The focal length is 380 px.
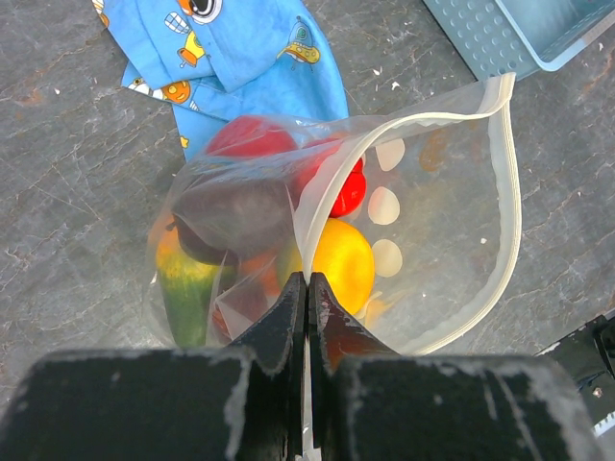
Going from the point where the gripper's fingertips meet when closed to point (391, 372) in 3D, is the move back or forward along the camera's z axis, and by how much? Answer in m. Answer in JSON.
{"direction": "back", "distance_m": 0.117}

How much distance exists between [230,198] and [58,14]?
0.921 ft

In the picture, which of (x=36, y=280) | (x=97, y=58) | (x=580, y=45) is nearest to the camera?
(x=36, y=280)

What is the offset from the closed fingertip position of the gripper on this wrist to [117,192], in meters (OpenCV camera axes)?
(-0.175, -0.053, 0.188)

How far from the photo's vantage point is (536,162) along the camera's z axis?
45.6 centimetres

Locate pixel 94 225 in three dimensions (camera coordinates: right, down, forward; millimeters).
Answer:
(-195, -4, 332)

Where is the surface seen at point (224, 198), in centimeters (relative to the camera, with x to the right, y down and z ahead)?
(-5.2, -1.8, 21.8)

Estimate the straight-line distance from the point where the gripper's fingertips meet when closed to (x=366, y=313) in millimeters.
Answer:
134

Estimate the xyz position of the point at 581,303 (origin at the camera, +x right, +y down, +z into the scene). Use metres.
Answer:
(0.333, 0.092, 0.460)

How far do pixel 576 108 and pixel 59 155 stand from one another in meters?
0.589

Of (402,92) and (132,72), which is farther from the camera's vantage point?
(402,92)

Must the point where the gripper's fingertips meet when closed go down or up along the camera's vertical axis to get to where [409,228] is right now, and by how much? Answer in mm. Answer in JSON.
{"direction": "up", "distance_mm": 21}

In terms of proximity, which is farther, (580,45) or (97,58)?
(580,45)

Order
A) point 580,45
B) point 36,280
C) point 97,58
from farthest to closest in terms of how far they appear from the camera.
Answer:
point 580,45 > point 97,58 > point 36,280

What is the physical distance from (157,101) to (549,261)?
1.552 ft

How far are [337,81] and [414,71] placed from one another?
0.383 ft

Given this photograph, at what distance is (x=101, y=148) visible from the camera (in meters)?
0.337

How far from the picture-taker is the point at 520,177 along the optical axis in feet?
1.473

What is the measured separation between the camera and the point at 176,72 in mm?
339

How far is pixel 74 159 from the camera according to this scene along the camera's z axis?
33.1cm

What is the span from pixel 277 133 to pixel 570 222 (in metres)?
0.399

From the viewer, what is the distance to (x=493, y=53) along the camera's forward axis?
39.5 cm

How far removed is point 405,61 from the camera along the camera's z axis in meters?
0.419

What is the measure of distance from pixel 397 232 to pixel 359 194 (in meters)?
0.039

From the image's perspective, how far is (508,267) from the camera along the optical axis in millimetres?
211

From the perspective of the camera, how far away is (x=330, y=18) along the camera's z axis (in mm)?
399
